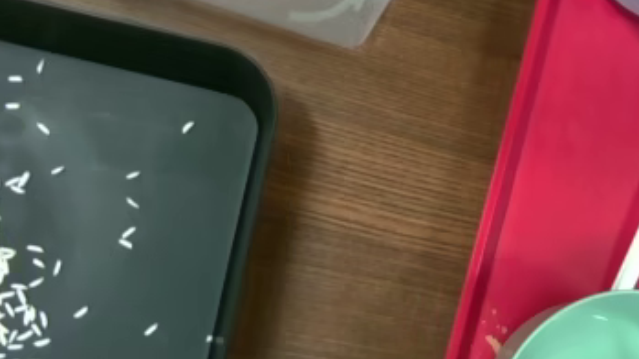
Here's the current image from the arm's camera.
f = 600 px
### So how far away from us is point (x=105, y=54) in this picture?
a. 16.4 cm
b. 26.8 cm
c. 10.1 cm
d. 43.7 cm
b.

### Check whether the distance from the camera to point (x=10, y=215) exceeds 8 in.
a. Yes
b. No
a.

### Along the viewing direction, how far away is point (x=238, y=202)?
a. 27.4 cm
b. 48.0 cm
a.

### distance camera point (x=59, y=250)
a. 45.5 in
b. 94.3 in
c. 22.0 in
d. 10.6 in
d.

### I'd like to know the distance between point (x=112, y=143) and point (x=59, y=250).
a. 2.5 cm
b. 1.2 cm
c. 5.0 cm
c.

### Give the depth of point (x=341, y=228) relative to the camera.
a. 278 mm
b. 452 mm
a.

